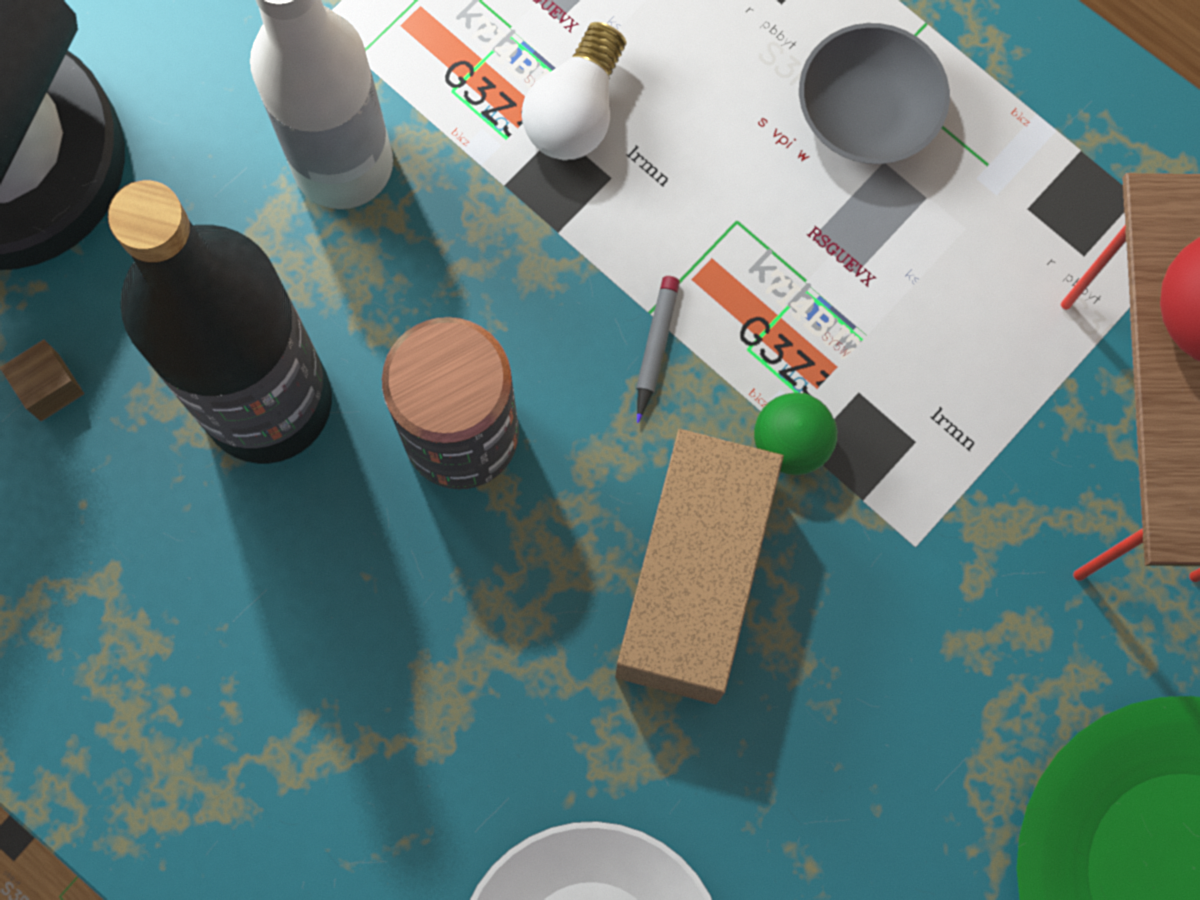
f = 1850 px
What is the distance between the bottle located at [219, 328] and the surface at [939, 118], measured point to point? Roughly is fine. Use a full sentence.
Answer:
Measured point to point, the bottle located at [219, 328] and the surface at [939, 118] are 456 millimetres apart.
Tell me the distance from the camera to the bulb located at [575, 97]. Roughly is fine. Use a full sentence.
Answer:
Judging by eye, the bulb located at [575, 97] is 1050 millimetres from the camera.
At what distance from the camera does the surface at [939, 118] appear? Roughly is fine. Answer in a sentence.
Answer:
The distance between the camera and the surface at [939, 118] comes out to 1076 millimetres.
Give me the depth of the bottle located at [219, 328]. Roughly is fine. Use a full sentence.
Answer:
The bottle located at [219, 328] appears at a camera distance of 849 millimetres.
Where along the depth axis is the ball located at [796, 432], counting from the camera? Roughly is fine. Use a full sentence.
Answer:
The camera sees the ball located at [796, 432] at a depth of 1011 millimetres.
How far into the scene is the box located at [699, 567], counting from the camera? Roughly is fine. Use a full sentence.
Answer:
Relative to the camera, the box located at [699, 567] sits at a depth of 972 millimetres.
